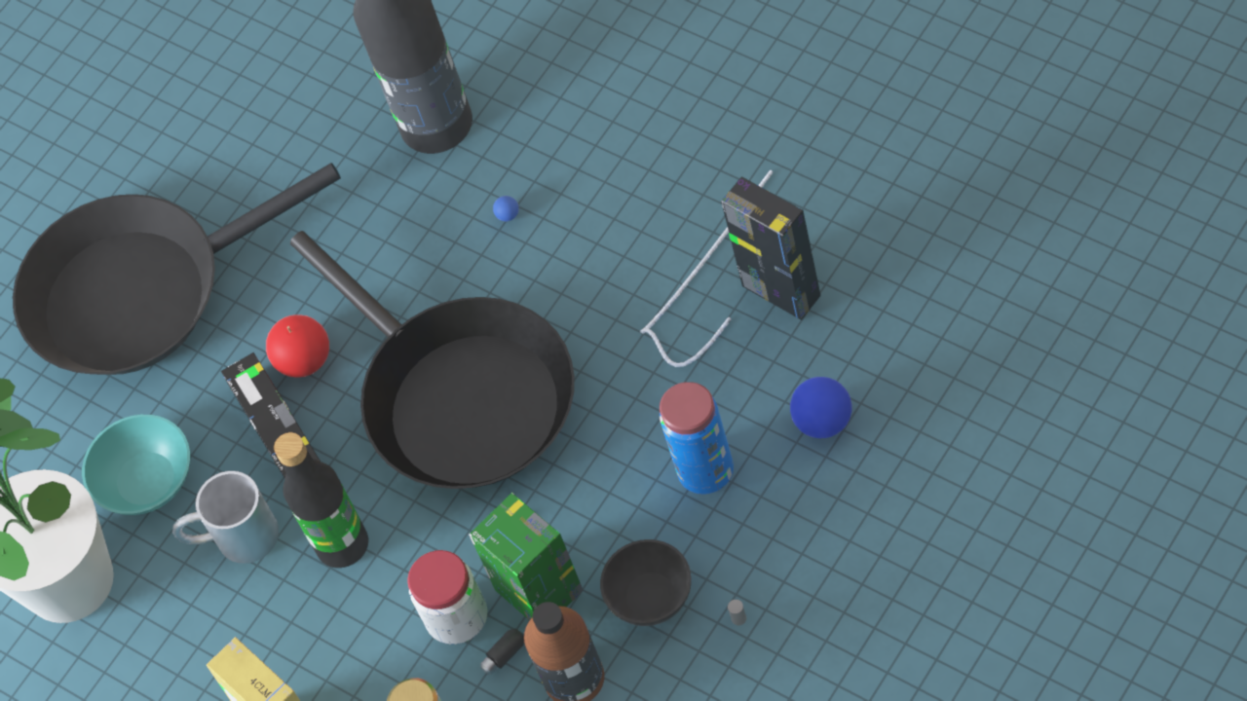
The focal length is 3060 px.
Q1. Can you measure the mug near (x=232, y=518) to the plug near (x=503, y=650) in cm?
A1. Measured point to point, the mug near (x=232, y=518) and the plug near (x=503, y=650) are 36 centimetres apart.

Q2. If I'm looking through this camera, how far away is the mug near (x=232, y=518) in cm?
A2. The camera is separated from the mug near (x=232, y=518) by 337 centimetres.

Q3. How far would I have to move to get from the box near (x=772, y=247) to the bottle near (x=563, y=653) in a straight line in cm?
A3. In the real scene, the box near (x=772, y=247) and the bottle near (x=563, y=653) are separated by 50 centimetres, point to point.

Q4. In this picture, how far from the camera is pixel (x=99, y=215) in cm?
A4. Pixel (x=99, y=215) appears at a camera distance of 357 centimetres.

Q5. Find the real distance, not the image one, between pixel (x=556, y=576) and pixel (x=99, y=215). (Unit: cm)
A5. Measured point to point, pixel (x=556, y=576) and pixel (x=99, y=215) are 77 centimetres apart.

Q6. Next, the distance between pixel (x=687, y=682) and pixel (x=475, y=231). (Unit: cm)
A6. As the crow flies, pixel (x=687, y=682) to pixel (x=475, y=231) is 63 centimetres.

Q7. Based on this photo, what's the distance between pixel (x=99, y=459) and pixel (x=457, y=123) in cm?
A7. Straight-line distance, pixel (x=99, y=459) to pixel (x=457, y=123): 57 centimetres.

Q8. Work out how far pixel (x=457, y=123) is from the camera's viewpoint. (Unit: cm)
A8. Pixel (x=457, y=123) appears at a camera distance of 355 centimetres.

